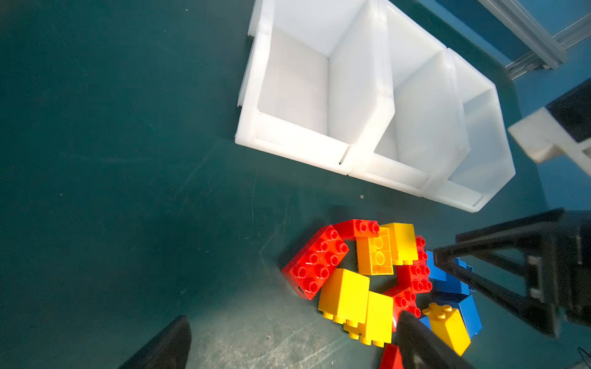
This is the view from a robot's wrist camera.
**With the gripper held still, toward which side of the image should the square yellow brick at <345, 288> be moved to come in line with it?
a. left
b. right**
a. left

**is the robot's hand on the left or right of the red lego at <310, 267> in this shot?
a. right
b. left**
b. left

**Moving 10 cm along the pointing direction, do the gripper's fingertips undershoot the red lego at <310, 267>?
a. No
b. Yes**
a. No

